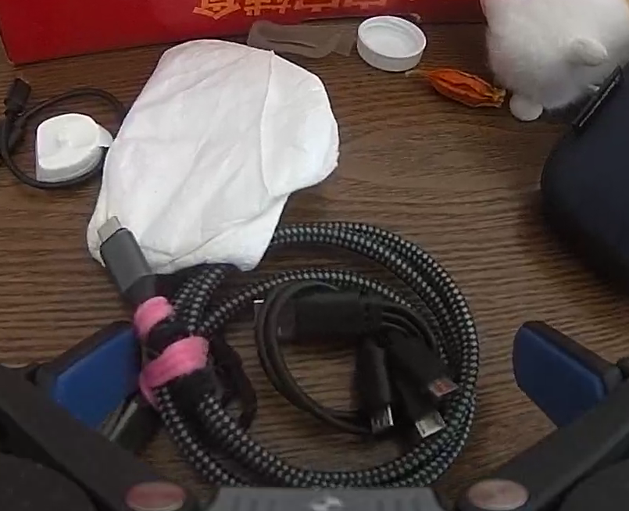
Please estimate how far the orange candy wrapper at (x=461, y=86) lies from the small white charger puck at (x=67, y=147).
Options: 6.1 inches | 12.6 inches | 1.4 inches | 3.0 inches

6.1 inches

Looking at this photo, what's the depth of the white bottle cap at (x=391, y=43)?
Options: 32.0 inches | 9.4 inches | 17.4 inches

9.4 inches

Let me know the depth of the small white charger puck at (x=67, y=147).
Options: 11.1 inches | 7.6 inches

7.6 inches

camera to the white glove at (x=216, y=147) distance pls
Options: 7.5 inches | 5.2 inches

7.5 inches

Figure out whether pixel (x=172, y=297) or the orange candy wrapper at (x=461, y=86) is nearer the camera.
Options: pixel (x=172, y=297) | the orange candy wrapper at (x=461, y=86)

pixel (x=172, y=297)

